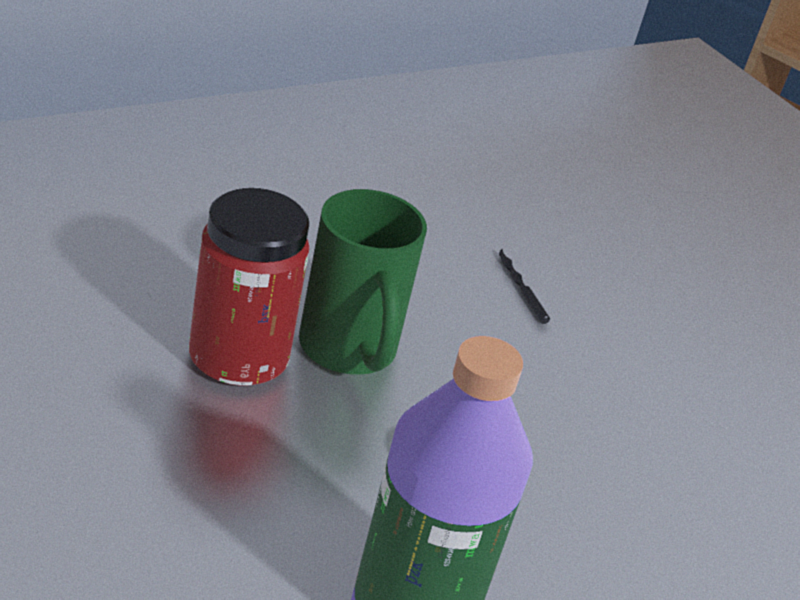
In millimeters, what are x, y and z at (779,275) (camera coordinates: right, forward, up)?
(306, 1031, 20)

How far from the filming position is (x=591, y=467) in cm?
81.1

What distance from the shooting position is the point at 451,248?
97.3cm

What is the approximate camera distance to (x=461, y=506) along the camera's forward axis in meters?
0.59

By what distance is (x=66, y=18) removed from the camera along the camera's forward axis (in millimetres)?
1077

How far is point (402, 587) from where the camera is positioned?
0.63 metres

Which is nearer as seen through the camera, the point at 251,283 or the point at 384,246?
the point at 251,283

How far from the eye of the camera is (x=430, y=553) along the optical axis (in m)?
0.61

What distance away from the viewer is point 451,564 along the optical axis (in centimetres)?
61.6

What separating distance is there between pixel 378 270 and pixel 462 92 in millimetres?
430

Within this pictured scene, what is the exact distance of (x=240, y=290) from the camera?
75.5 cm

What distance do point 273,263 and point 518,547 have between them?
0.718 feet

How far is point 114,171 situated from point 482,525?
1.608ft

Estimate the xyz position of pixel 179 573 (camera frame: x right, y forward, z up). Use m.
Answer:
(-0.118, 0.684, -0.146)

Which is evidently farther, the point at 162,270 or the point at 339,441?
the point at 162,270

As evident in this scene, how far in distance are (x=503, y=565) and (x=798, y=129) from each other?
27.06 inches

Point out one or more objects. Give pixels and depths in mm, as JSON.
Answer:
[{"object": "mug", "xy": [361, 280], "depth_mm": 790}]

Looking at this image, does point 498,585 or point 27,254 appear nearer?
point 498,585
